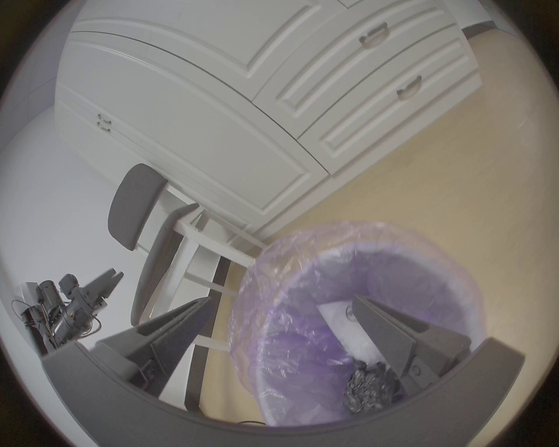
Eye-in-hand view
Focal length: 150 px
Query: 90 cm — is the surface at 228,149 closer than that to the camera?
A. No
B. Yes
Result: B.
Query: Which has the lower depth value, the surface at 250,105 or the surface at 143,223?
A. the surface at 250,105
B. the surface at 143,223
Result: A.
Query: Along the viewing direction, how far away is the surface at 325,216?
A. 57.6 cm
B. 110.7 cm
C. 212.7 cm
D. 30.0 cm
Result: A.
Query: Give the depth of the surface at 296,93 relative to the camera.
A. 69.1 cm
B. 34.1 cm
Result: B.
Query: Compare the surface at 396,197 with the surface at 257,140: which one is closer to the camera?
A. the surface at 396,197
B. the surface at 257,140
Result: A.
